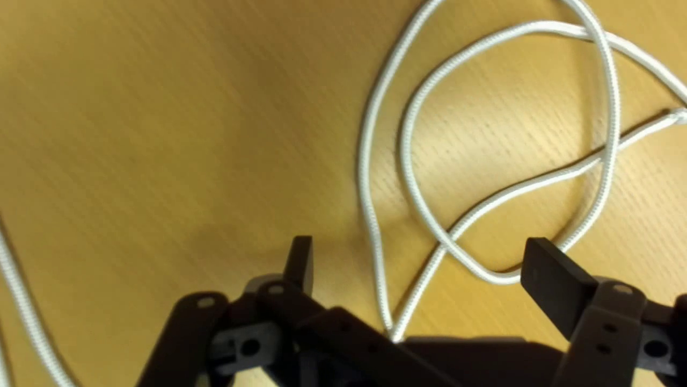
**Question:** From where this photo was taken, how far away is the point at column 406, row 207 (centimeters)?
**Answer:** 23.1 centimeters

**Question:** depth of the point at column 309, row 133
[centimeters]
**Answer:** 22.0 centimeters

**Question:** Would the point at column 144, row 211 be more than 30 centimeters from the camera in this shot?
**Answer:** no

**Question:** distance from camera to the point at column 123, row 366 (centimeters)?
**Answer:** 22.1 centimeters

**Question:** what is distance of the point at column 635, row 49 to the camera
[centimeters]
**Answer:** 23.1 centimeters

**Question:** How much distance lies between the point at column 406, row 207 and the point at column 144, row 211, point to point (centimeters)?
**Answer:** 14.6 centimeters

